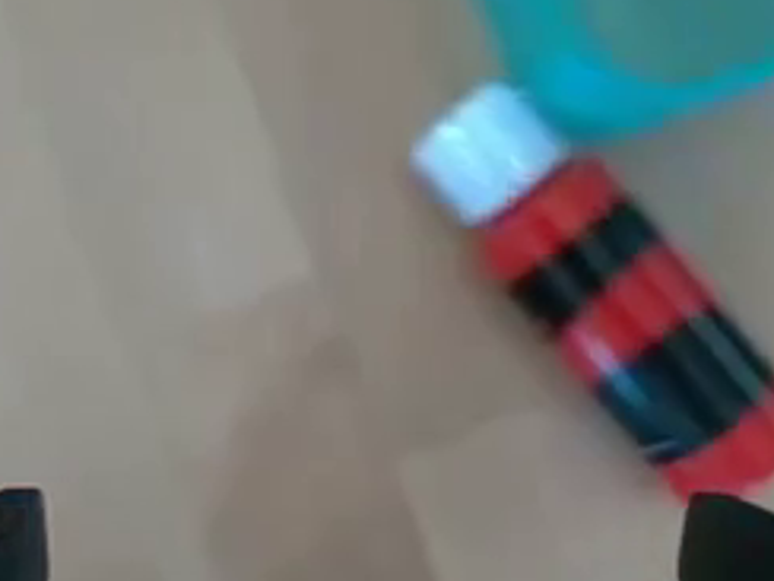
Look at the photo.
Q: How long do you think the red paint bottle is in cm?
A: 10.6 centimeters
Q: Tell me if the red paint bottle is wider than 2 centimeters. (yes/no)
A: yes
